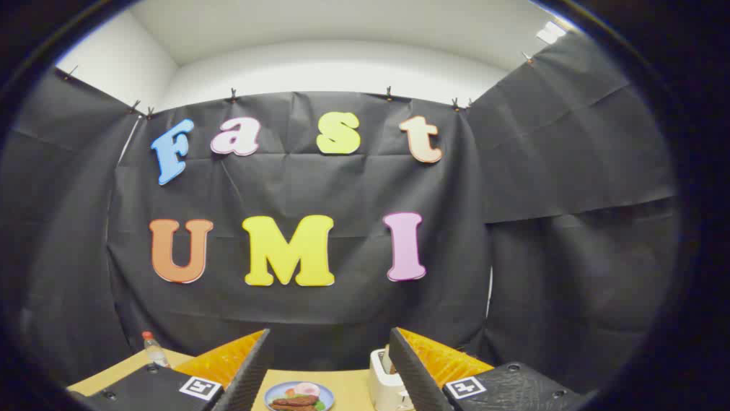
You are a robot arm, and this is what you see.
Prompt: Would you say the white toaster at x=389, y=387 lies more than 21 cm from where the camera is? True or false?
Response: True

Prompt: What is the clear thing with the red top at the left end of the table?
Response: It's a bottle with a red cap.

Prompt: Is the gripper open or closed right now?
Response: It's open.

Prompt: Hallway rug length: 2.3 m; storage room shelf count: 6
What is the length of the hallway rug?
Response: The hallway rug is 2.3 m long.

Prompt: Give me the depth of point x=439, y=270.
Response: 90.8 cm

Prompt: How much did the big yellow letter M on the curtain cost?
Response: The photo can't tell us what the letter M cost.

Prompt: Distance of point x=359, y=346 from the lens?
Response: 77.0 cm

